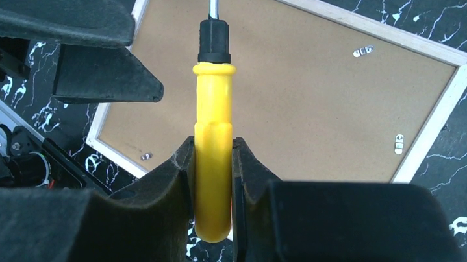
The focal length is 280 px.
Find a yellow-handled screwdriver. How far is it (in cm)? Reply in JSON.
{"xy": [214, 70], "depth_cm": 11.8}
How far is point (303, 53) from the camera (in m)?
0.358
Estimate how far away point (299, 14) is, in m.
0.358
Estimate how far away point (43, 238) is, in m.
0.030
